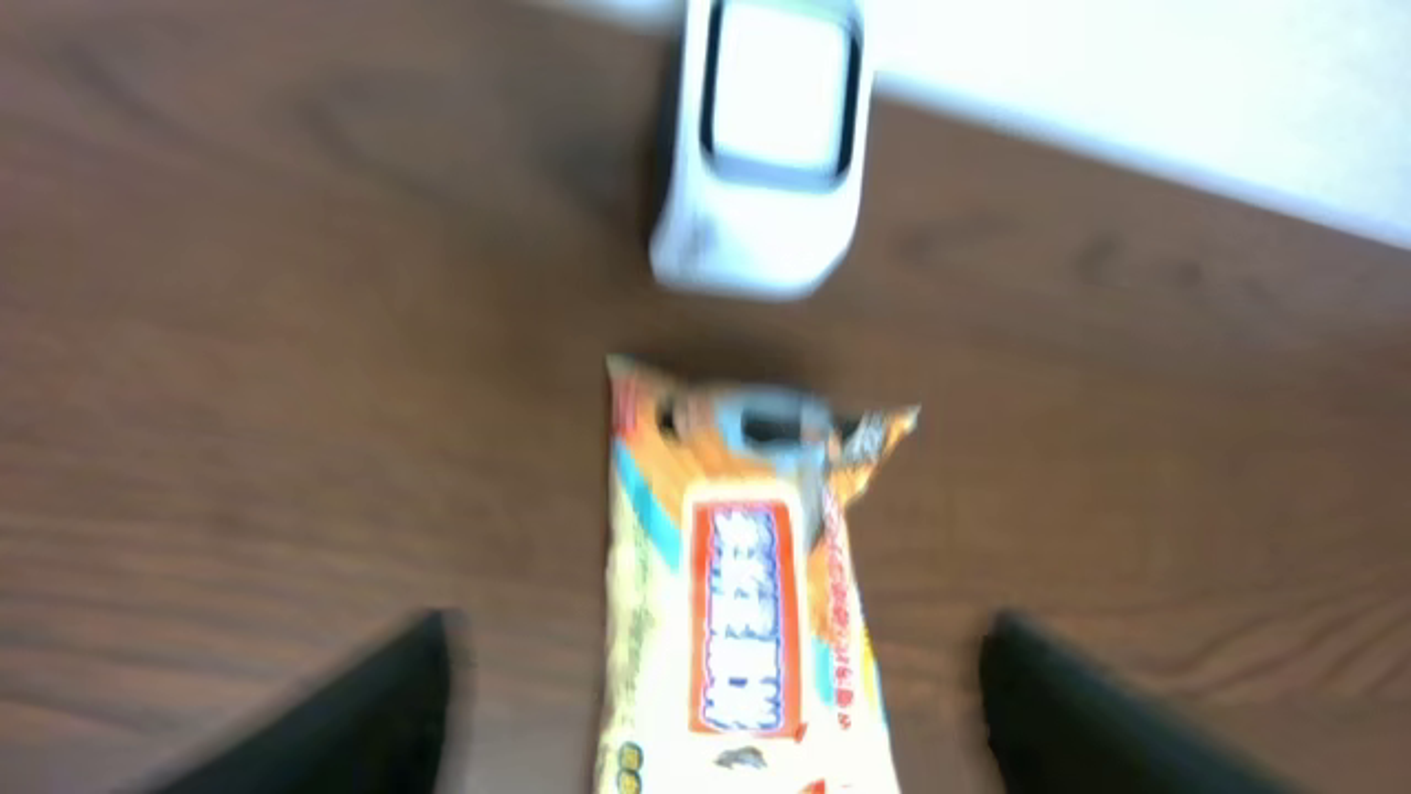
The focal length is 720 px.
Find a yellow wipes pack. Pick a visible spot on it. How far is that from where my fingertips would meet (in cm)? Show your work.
Where the fingertips would meet: at (703, 651), depth ≈ 9.5 cm
Yellow wipes pack: at (741, 698), depth ≈ 27.3 cm
Forward = object depth - fingertip depth = 27.3 - 9.5 = 17.8 cm
Right of the fingertips ≈ 1.3 cm
Down from the fingertips ≈ 8.1 cm
Total distance = √(forward² + right² + down²) = √(17.8² + 1.3² + 8.1²) = 19.6 cm
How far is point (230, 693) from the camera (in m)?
0.255
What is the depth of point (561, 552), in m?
0.306
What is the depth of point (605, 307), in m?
0.340
